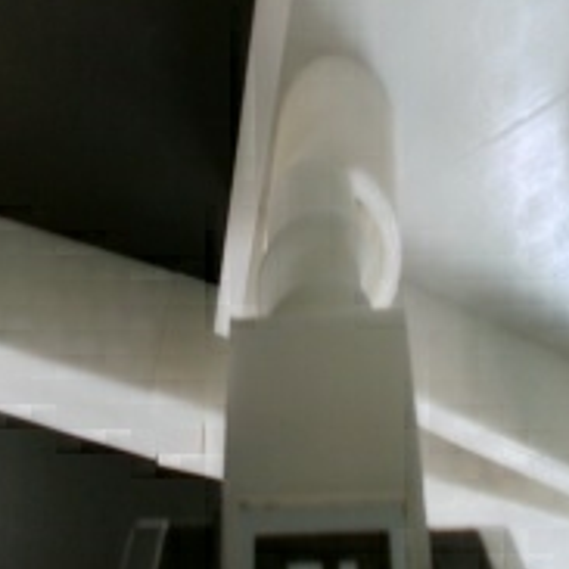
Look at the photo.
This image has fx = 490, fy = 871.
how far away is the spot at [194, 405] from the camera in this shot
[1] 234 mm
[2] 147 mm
[2] 147 mm

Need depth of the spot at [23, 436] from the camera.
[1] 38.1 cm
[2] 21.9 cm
[2] 21.9 cm

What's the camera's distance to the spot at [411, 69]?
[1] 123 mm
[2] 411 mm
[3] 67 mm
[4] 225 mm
[1] 123 mm

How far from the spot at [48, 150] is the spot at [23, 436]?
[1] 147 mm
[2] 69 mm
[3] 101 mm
[3] 101 mm

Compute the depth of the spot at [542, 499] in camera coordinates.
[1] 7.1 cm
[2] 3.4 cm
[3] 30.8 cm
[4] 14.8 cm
[4] 14.8 cm

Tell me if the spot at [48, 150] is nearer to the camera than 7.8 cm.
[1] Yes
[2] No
[2] No

